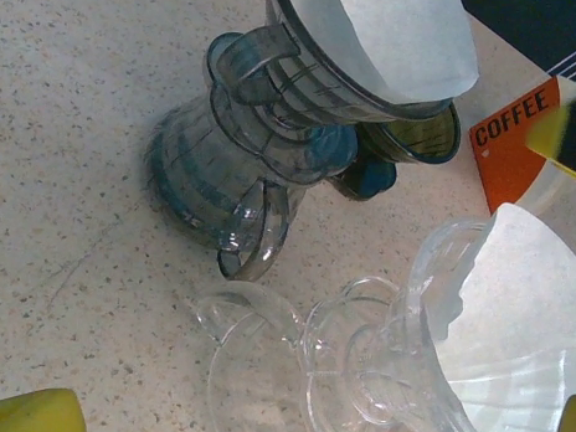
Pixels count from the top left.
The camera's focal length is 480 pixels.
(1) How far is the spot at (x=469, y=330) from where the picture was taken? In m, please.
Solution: I'd say 0.22 metres.
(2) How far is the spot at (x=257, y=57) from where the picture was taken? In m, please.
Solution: I'd say 0.18 metres.
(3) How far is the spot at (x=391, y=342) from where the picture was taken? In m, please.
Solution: I'd say 0.17 metres.
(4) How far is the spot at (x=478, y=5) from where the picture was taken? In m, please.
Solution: I'd say 0.68 metres.
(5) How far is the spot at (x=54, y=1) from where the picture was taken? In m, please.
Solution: I'd say 0.33 metres.
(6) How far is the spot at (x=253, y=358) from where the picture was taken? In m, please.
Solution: I'd say 0.31 metres.
